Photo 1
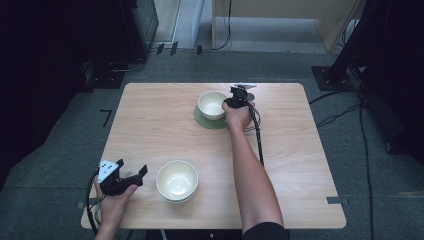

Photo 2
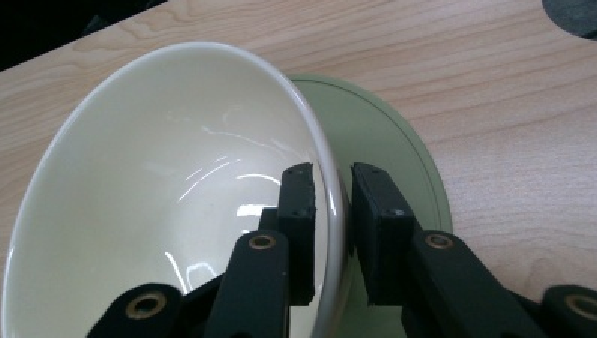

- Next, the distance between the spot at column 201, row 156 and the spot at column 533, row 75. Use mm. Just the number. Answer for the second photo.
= 143
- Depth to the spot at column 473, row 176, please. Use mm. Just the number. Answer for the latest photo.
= 122
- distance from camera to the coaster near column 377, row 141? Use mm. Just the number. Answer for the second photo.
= 138
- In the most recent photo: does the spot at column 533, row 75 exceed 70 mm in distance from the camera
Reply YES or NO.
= YES
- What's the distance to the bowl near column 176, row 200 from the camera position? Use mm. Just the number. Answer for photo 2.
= 155
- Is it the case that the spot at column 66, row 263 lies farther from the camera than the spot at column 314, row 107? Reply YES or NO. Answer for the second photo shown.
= NO
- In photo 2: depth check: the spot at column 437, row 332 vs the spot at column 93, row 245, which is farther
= spot at column 93, row 245
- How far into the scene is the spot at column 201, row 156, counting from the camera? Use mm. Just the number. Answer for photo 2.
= 156
